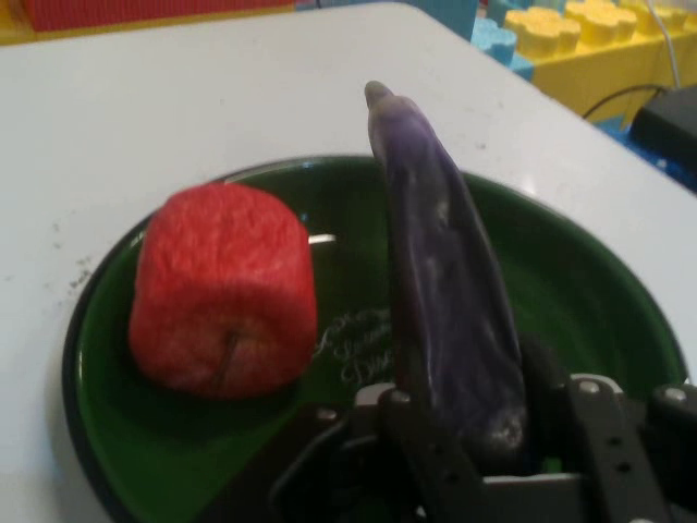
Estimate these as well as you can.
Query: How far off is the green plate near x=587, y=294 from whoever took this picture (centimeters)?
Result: 28.2cm.
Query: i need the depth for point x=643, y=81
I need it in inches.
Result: 51.1in.
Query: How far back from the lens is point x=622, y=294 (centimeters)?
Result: 27.1cm.
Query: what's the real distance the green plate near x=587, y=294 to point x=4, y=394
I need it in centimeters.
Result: 23.4cm.
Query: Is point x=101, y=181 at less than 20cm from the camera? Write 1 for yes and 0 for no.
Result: 0
